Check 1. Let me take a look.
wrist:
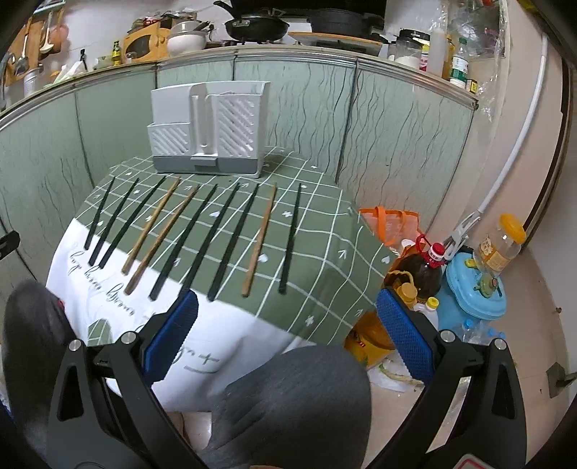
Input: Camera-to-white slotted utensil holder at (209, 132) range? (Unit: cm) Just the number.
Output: 36.4
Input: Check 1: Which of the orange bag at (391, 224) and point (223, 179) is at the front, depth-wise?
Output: point (223, 179)
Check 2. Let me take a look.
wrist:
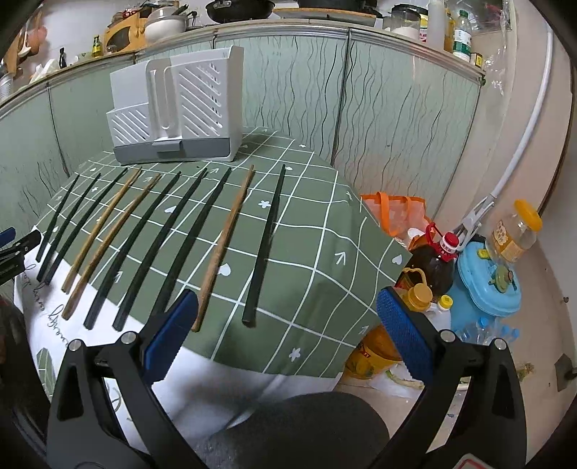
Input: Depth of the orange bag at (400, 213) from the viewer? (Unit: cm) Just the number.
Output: 61.6
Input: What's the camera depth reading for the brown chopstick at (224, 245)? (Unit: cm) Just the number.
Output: 20.0
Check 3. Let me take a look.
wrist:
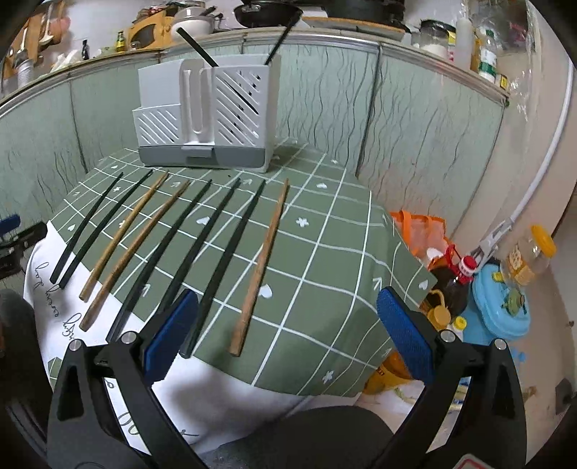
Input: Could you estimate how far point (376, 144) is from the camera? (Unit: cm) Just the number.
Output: 61.0
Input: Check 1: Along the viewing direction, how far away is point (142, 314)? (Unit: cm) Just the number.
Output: 18.3
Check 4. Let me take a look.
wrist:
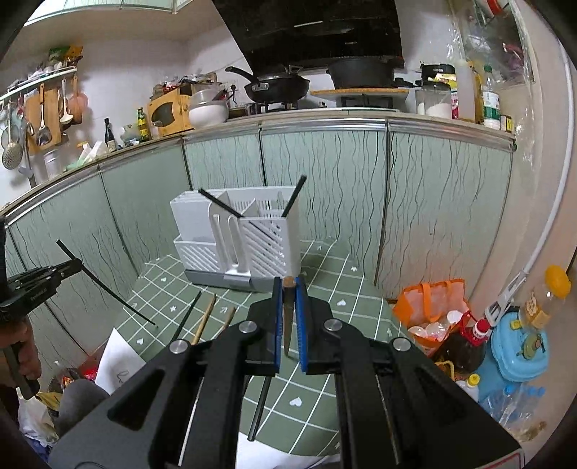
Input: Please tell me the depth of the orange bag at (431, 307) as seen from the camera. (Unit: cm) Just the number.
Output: 55.1
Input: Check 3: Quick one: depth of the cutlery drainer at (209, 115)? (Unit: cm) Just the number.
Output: 27.7
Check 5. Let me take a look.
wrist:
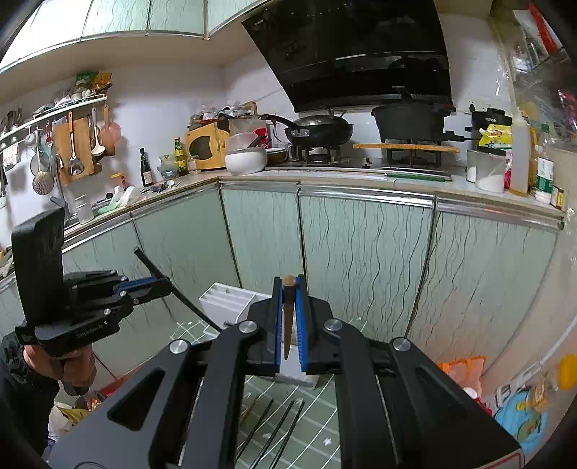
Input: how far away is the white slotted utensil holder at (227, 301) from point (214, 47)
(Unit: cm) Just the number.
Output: 156.3
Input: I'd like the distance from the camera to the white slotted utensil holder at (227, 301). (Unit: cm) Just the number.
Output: 39.5
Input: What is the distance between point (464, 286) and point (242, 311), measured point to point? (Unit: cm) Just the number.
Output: 60.6
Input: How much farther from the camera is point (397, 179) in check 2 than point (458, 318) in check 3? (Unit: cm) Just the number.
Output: 29.9
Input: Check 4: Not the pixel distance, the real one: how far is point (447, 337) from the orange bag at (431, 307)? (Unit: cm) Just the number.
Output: 13.1
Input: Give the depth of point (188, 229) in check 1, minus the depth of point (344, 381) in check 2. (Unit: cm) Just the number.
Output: -17.9
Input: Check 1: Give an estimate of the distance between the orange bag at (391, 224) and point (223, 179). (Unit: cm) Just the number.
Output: 56.8
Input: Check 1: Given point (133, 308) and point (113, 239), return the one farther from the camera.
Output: point (113, 239)
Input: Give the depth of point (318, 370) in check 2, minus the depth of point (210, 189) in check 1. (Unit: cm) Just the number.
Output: -17.0
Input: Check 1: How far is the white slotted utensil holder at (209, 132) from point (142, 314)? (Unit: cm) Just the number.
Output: 32.4
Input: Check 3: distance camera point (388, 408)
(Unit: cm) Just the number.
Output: 40.8
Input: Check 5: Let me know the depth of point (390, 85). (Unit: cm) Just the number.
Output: 78.7
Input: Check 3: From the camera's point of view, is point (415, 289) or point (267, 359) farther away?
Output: point (415, 289)
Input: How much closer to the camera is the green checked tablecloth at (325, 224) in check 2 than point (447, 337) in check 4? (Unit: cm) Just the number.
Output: 20.6
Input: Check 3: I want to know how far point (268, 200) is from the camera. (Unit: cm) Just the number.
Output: 27.6
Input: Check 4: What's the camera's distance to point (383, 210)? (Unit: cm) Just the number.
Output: 67.9
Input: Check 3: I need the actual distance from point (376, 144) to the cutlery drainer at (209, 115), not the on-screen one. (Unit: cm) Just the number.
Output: 52.3
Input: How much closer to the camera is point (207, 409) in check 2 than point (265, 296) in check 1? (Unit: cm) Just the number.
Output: 10.5
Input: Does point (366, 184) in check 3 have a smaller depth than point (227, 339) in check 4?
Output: No.
